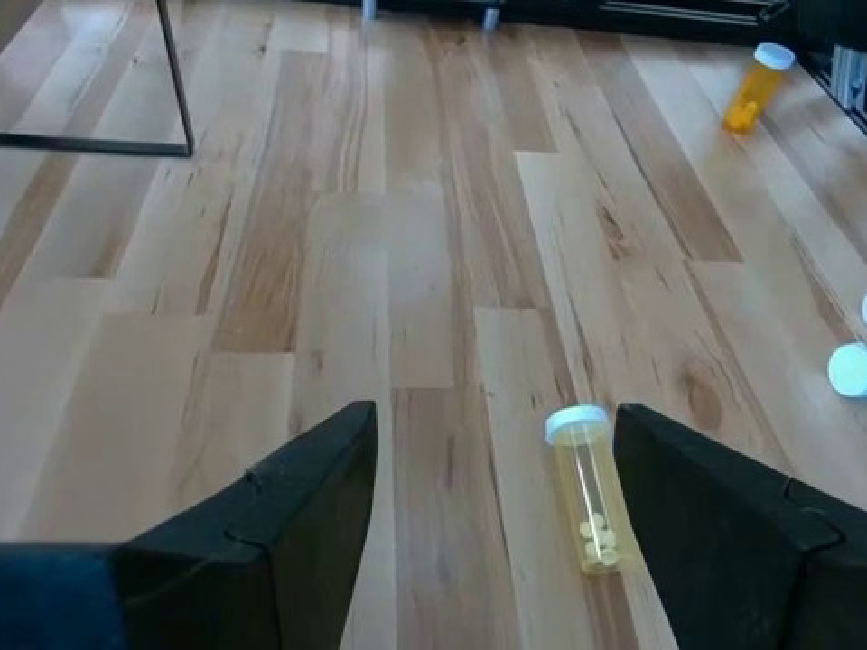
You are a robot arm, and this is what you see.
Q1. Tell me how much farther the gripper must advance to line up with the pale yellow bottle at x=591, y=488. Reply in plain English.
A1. Still 11.5 cm.

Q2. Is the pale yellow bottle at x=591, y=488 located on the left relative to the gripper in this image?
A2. nope

